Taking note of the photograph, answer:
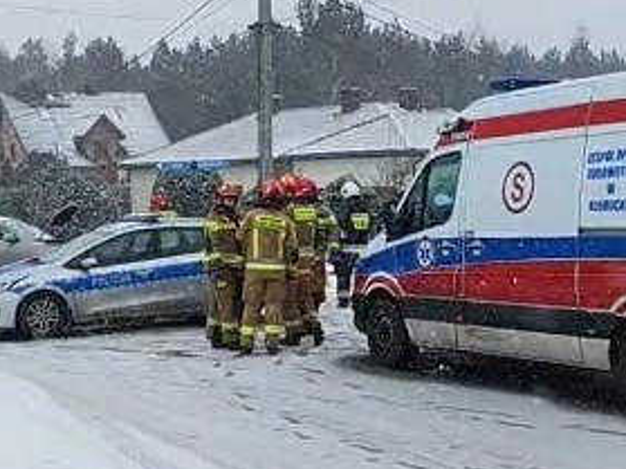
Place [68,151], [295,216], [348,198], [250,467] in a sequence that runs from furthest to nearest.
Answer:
[68,151], [348,198], [295,216], [250,467]

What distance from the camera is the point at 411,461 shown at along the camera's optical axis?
864 centimetres

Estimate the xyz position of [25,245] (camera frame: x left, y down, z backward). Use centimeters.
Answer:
(585, 23, -2702)

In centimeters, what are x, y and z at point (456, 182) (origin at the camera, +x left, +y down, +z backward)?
(-129, -46, -1208)

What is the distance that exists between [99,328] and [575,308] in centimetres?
826

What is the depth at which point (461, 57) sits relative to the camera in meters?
73.5

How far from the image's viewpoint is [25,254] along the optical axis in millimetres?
26952

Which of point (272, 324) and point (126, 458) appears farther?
point (272, 324)

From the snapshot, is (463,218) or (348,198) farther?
(348,198)

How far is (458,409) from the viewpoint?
1072 cm

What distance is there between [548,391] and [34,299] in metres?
7.40

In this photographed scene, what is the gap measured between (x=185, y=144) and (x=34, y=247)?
24299 mm

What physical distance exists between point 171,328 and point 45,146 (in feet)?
150

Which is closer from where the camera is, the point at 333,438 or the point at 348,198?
the point at 333,438

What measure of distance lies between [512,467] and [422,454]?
0.70 meters

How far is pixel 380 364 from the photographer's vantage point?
13.5 m

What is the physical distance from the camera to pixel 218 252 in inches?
576

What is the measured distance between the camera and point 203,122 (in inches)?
2991

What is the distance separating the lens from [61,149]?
60720mm

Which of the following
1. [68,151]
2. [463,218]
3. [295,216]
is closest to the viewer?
[463,218]

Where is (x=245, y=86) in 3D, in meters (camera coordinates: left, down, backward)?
(3.59, -7.84, -70.83)

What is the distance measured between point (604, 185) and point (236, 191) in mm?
5561

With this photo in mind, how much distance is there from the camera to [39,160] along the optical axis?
45.9m
